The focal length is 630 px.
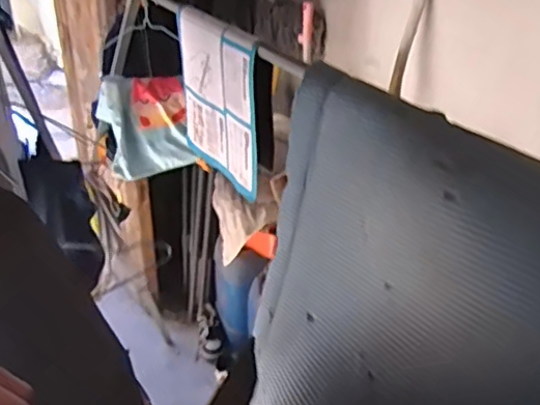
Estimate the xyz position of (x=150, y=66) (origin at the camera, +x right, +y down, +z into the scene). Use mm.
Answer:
(-318, -363, 1710)

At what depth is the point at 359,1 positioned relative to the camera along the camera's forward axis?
1.883 metres

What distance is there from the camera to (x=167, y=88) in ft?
5.573

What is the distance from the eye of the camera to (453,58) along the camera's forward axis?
1.497 metres

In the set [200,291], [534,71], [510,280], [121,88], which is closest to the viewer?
[510,280]

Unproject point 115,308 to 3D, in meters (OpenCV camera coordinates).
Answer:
(-0.518, 0.358, 2.133)

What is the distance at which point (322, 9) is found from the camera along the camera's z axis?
1987 mm

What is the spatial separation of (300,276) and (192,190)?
1.407 m

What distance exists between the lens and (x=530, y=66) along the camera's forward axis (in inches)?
53.33

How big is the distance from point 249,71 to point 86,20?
121.6 cm

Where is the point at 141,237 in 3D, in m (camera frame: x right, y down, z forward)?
(-0.461, 0.129, 2.282)

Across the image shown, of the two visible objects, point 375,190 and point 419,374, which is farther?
point 375,190

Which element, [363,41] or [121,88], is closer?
[121,88]

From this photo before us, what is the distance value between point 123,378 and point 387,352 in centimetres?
29.1

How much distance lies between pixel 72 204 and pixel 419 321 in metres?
0.705

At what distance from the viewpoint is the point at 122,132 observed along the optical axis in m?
1.634

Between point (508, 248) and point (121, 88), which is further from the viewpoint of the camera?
point (121, 88)

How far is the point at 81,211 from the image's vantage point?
1.147m

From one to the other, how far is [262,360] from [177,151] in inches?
37.77

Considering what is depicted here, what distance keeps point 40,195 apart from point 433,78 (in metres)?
0.951

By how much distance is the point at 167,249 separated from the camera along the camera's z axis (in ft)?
7.684

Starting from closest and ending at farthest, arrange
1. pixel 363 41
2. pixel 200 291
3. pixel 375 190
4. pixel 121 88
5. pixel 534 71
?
pixel 375 190
pixel 534 71
pixel 121 88
pixel 363 41
pixel 200 291

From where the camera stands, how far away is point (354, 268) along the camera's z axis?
2.609ft
